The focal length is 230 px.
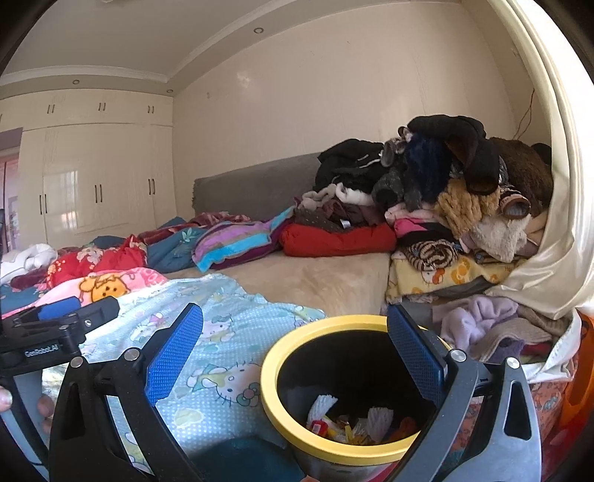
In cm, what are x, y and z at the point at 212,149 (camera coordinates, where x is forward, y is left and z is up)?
(244.1, 99.4, 113.1)

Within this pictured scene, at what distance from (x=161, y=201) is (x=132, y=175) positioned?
588 mm

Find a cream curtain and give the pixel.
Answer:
(556, 222)

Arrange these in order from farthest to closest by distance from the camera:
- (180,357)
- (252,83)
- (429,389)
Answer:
(252,83) > (180,357) > (429,389)

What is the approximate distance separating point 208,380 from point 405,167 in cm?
110.4

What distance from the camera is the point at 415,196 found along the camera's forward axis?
0.791 m

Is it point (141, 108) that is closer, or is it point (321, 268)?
point (321, 268)

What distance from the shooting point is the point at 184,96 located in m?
2.537

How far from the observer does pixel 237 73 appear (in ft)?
6.697

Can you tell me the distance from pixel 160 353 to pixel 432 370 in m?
0.107

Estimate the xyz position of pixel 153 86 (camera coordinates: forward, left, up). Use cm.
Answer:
(219.3, 202.6, 225.3)

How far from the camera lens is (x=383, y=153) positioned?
1.008m

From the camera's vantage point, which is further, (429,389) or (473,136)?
(473,136)

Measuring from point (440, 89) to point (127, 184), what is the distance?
11.531 ft

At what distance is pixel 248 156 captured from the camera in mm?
2195

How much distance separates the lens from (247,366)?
32.2 cm

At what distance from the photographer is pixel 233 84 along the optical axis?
2103 millimetres

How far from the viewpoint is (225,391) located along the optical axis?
26.6cm
